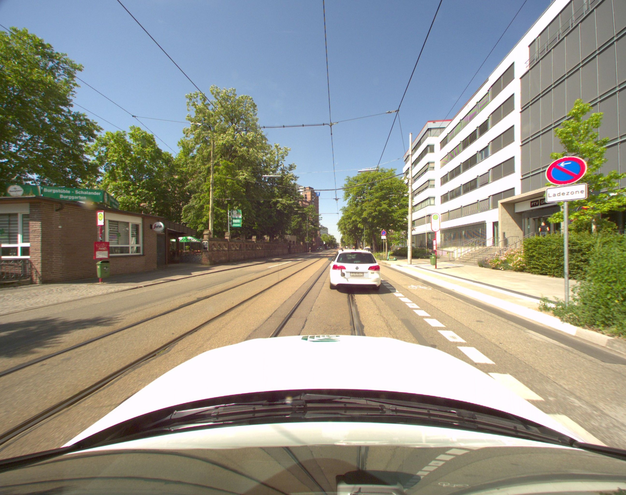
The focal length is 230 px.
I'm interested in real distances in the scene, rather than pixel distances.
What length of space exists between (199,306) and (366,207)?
24.6m

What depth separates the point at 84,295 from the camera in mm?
7830

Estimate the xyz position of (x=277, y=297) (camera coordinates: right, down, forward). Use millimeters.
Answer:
(-1193, 1532, 7084)

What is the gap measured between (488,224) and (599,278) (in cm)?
2797

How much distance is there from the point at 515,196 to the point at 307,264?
18441 mm

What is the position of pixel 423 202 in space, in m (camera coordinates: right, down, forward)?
(20.34, -8.24, 45.03)

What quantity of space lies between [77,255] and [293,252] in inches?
1670

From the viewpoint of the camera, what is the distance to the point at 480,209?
2926 cm

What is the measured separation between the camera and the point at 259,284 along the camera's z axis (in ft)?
31.6

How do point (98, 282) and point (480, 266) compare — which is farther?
point (480, 266)

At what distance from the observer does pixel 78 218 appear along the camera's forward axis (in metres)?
10.6

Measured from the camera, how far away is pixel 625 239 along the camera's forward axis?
7615 mm

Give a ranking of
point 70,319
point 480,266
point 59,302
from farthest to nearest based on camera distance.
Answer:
point 480,266 → point 59,302 → point 70,319

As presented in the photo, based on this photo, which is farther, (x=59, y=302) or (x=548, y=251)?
(x=548, y=251)

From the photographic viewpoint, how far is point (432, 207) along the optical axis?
41.8 meters

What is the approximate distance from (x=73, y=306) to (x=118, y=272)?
24.5 feet

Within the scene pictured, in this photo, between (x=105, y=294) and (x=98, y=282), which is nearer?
(x=105, y=294)

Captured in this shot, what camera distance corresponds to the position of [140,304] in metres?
6.48

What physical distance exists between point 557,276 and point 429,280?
21.0 ft

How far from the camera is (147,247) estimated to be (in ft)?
47.4

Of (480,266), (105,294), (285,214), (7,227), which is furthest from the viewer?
(285,214)

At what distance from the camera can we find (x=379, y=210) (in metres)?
26.0

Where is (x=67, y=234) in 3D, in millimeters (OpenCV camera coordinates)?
(-10884, -514, 10223)
